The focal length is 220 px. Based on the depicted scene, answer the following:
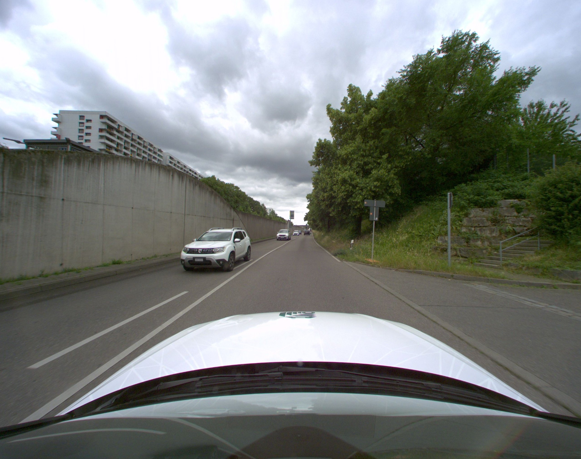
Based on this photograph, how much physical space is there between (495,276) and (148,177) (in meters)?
13.9

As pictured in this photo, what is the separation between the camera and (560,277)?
258 inches

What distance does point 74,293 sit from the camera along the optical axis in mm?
5406

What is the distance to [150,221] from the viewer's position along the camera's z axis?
10.4m

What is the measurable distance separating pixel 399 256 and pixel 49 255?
460 inches

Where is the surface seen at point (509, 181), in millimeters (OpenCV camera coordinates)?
(12897, -2776, 12628)

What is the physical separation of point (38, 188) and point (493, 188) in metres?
20.4

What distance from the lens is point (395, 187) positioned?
14110mm

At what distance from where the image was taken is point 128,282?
638 cm

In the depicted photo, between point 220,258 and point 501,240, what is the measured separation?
12.9 m

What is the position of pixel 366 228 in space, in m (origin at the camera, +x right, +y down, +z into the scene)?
(6.97, -0.08, 19.71)

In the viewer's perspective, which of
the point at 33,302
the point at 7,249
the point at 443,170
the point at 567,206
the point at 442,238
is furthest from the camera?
the point at 443,170

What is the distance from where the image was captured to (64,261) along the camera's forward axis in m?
6.85

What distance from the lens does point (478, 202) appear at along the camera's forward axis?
11436mm

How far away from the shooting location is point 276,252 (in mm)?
15024

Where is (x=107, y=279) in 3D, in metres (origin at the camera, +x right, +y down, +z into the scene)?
(-5.50, 1.50, 6.70)

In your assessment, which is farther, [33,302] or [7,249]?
[7,249]

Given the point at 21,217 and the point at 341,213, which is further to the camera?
the point at 341,213

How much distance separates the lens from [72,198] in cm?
703

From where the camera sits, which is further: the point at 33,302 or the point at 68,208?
the point at 68,208

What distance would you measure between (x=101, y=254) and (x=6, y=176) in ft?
10.8

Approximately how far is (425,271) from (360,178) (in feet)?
29.0

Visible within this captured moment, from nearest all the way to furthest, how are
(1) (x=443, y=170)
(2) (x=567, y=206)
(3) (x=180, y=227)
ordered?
(2) (x=567, y=206)
(3) (x=180, y=227)
(1) (x=443, y=170)
